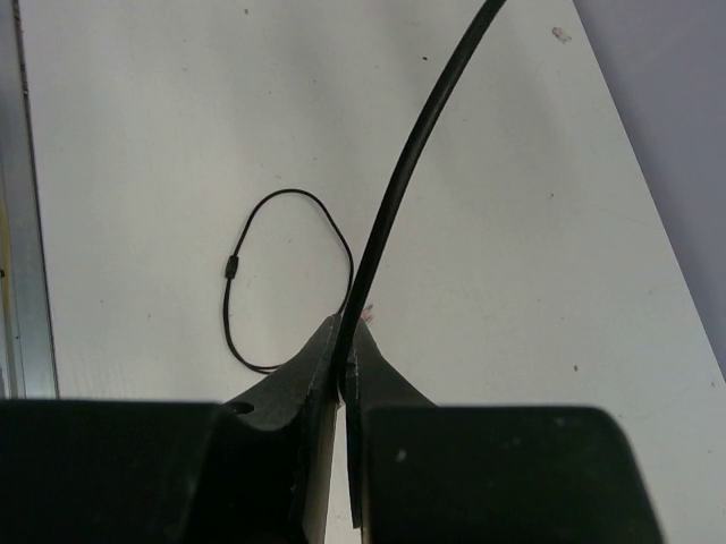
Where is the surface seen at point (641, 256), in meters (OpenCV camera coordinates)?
(0.353, -0.028, 0.559)

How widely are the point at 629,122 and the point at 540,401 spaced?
0.423 m

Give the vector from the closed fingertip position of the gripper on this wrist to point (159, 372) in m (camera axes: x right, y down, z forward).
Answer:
(-0.160, 0.060, 0.210)

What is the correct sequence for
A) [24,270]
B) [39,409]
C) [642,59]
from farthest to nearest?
[642,59] → [24,270] → [39,409]

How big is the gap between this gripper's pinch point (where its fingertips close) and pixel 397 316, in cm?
29.0

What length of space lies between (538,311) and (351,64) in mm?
348

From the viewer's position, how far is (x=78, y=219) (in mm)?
372

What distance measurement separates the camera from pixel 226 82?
1.468 ft

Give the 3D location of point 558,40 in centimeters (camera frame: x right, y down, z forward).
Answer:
(27.6, -33.8, 62.2)

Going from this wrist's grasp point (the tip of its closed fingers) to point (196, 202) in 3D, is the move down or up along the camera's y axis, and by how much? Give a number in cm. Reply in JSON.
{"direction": "up", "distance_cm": 8.7}

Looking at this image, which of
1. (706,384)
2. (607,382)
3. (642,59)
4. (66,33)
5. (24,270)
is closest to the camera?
(24,270)

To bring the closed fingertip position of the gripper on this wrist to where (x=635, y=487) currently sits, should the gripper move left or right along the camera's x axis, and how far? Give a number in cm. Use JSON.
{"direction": "right", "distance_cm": 2.6}

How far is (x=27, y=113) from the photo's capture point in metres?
0.386

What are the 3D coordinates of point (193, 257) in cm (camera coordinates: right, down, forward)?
(-15.1, -1.9, 39.2)

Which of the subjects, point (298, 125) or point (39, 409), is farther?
point (298, 125)

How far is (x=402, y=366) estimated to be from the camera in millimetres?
424

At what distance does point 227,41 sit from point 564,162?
0.423 metres

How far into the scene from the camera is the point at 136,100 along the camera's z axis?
1.359 ft

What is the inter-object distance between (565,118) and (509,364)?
1.134ft

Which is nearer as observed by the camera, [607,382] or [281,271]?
[281,271]

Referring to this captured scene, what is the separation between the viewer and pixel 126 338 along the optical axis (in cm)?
35.9

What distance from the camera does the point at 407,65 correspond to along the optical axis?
1.725 feet

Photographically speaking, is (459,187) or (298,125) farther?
(459,187)

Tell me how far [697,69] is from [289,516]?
684 mm

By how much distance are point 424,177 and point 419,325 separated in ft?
0.546

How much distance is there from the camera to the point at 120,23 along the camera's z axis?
43.0 cm

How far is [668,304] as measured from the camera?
551mm
